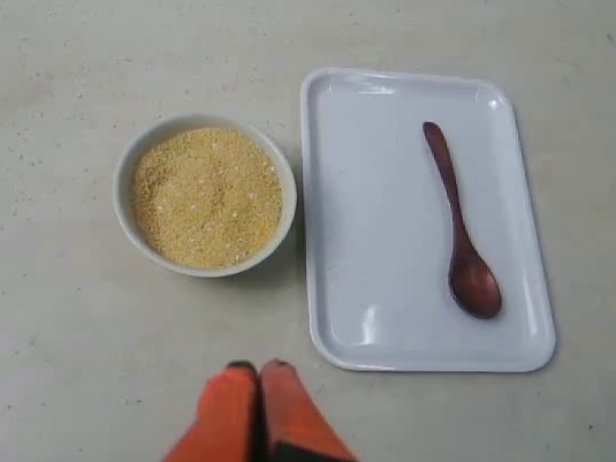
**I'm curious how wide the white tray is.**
194 mm

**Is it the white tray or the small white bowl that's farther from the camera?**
the white tray

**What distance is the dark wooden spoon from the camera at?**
460 mm

